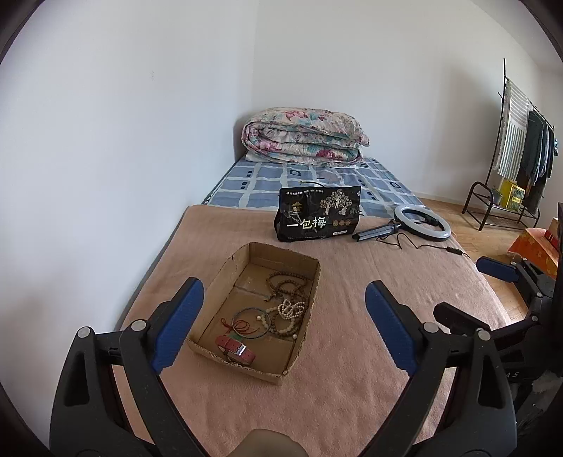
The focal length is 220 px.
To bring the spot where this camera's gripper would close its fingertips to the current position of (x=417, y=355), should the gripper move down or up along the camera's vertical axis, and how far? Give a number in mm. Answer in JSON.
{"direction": "down", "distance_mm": 18}

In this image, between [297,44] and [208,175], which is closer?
[208,175]

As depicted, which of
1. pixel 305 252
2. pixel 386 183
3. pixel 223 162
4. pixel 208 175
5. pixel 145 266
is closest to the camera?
pixel 145 266

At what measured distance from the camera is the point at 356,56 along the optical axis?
1.241 meters

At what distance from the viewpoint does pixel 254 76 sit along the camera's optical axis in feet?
4.488

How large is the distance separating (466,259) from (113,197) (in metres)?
0.996

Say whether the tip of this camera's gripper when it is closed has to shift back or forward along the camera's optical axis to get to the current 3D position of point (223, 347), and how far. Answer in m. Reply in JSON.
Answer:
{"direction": "forward", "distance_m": 0.136}

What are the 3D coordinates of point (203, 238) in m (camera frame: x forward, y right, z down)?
(0.568, -0.217, 0.047)

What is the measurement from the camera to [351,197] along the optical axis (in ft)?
1.914

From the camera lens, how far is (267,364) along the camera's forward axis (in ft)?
0.962

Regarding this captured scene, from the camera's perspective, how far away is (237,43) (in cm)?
86.2

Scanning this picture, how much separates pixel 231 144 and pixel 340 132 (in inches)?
23.96

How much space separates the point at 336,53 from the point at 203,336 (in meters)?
1.820

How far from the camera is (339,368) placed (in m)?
0.291

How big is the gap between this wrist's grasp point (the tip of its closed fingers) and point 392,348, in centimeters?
7.7

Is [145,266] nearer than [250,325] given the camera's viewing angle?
No

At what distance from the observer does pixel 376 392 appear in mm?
244

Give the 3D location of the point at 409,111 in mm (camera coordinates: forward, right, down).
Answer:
(1429, 1071, -922)

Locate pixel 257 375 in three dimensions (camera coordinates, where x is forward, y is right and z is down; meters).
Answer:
(0.246, -0.035, 0.215)

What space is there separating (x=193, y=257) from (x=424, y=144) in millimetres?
1992

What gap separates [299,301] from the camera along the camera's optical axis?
407 millimetres

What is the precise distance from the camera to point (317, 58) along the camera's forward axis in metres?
1.276

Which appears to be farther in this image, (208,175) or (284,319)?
(208,175)

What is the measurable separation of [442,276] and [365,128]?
1.418m

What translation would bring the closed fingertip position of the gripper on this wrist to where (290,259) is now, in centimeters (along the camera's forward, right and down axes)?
(33.1, 1.8, 4.8)

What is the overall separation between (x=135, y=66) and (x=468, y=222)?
2.414 m

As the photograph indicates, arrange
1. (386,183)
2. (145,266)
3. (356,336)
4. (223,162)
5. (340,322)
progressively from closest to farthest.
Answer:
(356,336)
(340,322)
(145,266)
(223,162)
(386,183)
